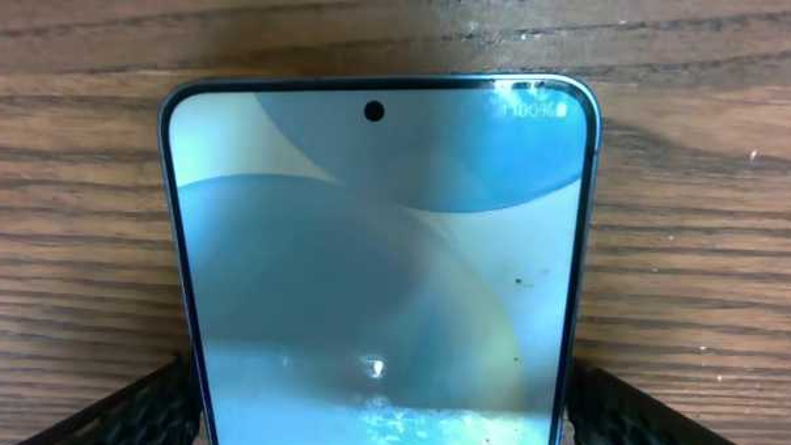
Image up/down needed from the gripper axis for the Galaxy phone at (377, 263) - Up
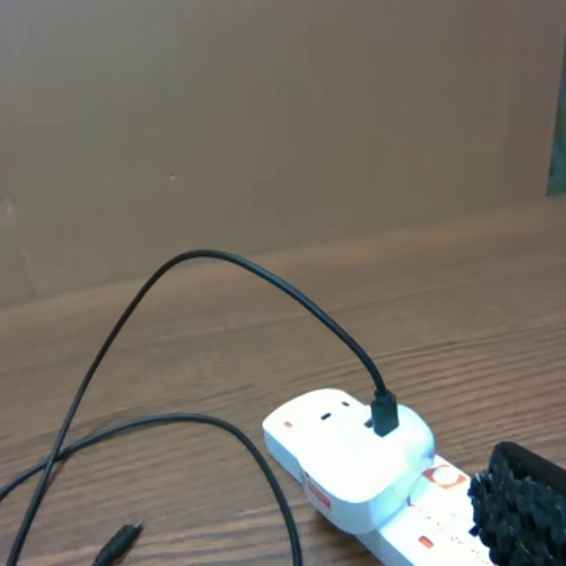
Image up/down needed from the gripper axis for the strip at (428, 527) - Down
